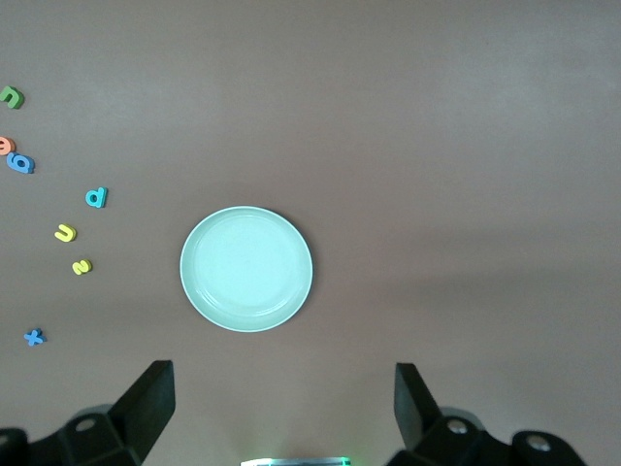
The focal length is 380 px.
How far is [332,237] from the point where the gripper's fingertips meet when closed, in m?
0.42

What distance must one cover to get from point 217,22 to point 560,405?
81.9cm

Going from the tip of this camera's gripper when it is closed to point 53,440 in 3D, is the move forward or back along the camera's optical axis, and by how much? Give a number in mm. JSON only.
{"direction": "back", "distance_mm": 61}

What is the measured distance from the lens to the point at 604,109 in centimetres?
53.9

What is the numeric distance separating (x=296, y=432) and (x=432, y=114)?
0.57m

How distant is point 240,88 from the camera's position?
533 millimetres

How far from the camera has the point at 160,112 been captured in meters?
0.54

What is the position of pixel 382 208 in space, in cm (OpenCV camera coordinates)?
(10.6, -4.0, 57.0)

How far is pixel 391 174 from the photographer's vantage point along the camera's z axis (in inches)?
22.00

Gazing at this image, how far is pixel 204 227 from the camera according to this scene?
1.828 feet

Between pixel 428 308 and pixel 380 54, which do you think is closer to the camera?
pixel 380 54

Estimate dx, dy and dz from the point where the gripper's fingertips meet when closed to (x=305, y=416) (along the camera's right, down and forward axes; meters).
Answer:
(-0.003, 0.255, 0.484)

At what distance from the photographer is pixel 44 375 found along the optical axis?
0.63m

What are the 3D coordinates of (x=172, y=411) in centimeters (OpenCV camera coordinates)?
(-5.7, 7.1, 15.0)

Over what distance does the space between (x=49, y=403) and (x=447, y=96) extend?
2.685 ft

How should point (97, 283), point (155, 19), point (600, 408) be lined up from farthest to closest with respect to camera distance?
point (600, 408)
point (97, 283)
point (155, 19)

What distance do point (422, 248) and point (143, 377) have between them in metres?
0.51

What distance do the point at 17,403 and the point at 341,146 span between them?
697mm

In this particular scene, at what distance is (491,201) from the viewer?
56.7cm

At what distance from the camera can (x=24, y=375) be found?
63.1cm

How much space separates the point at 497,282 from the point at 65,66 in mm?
720

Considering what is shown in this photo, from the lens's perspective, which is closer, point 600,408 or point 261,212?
point 261,212

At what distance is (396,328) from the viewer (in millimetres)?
611

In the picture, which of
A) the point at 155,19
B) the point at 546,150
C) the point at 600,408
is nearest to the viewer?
the point at 155,19

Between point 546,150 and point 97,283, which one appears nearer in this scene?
point 546,150

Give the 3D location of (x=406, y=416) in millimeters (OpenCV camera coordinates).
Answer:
(32, 63, 130)

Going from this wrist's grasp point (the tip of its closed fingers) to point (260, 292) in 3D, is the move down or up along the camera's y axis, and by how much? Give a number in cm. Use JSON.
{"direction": "down", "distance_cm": 3.2}
